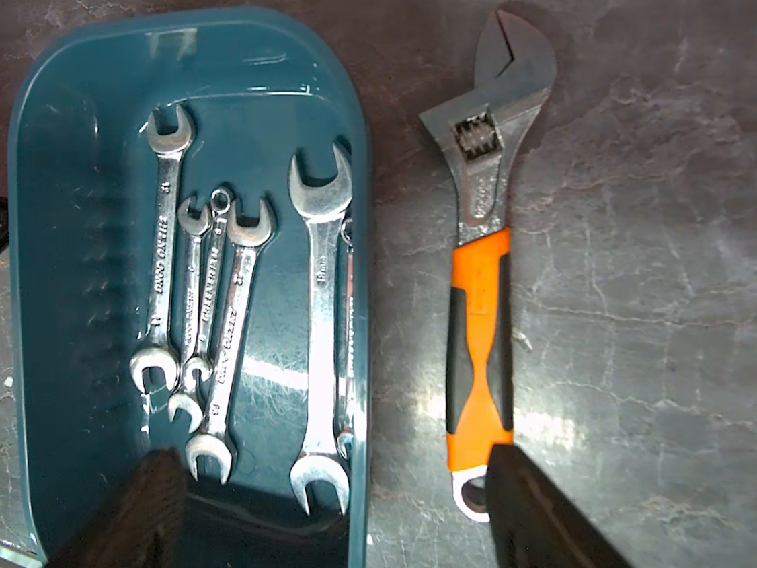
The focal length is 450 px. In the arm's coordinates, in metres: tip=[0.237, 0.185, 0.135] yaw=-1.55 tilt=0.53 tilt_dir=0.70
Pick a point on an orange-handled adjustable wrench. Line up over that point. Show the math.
Orange-handled adjustable wrench: at (483, 270)
Where the gripper would land: (423, 321)
Offset right in the image ≈ 0.026 m
Offset up in the image ≈ 0.026 m
Image right, in the arm's axes = (cos(yaw), sin(yaw)) = (cos(-1.55), sin(-1.55)) = (0.021, -1.000)
Image up, in the arm's axes = (-sin(yaw), cos(yaw)) = (1.000, 0.021)
Move = offset right × image right + offset up × image up = 0.026 × (0.021, -1.000) + 0.026 × (1.000, 0.021) = (0.027, -0.025) m
Target = tip + move = (0.237, 0.185) + (0.027, -0.025) = (0.264, 0.160) m
Distance to move = √(0.027² + (-0.025)²) = 0.037 m
Lined up before the move (within 0.02 m)? 0.037 ≥ 0.02, so no
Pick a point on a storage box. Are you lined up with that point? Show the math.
Storage box: at (67, 172)
Where the gripper would land: (423, 321)
Offset right in the image ≈ -0.171 m
Offset up in the image ≈ 0.065 m
Image right, in the arm's axes = (cos(yaw), sin(yaw)) = (cos(-1.55), sin(-1.55)) = (0.021, -1.000)
Image up, in the arm's axes = (-sin(yaw), cos(yaw)) = (1.000, 0.021)
Move = offset right × image right + offset up × image up = -0.171 × (0.021, -1.000) + 0.065 × (1.000, 0.021) = (0.061, 0.172) m
Target = tip + move = (0.237, 0.185) + (0.061, 0.172) = (0.298, 0.357) m
Distance to move = √(0.061² + 0.172²) = 0.182 m
Lined up (within 0.02 m)? 0.182 ≥ 0.02, so no
